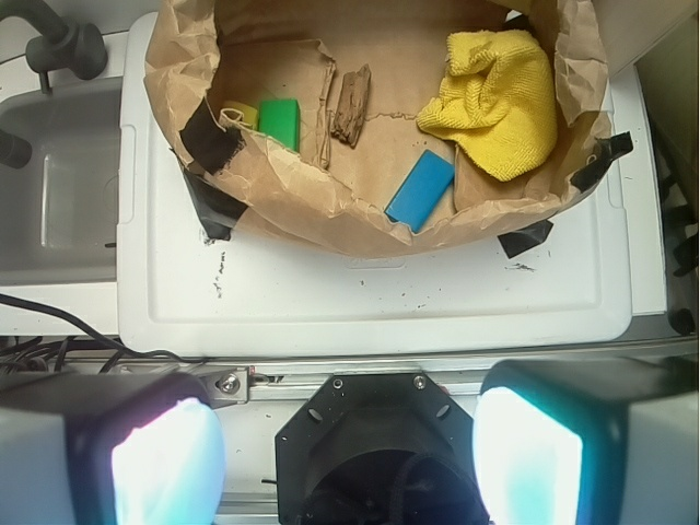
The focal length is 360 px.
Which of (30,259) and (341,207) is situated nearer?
(341,207)

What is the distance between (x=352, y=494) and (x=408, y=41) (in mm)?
324

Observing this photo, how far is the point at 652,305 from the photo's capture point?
0.889ft

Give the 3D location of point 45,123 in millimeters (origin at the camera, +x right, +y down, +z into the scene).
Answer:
(-259, -131, 302)

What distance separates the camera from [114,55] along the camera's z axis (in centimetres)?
29.6

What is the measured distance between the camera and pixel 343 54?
285 mm

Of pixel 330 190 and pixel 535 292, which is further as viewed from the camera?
pixel 535 292

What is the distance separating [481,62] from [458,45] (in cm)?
2.2

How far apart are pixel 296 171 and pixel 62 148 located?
0.867 ft

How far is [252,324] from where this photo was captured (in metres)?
0.276

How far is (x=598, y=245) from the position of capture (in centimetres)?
27.5

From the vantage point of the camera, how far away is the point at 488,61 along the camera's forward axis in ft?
0.783

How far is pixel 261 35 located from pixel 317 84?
6.1 centimetres

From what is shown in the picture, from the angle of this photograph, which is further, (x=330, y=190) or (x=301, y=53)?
(x=301, y=53)

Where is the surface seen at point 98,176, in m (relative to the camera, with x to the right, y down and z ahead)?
(-0.197, -0.077, 0.294)

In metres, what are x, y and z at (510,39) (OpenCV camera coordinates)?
(0.120, -0.154, 0.230)

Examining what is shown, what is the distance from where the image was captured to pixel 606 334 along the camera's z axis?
0.886 feet

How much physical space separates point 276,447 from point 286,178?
193 millimetres

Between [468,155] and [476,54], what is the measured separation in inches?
2.77

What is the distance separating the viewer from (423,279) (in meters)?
0.276

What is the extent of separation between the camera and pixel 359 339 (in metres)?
0.273
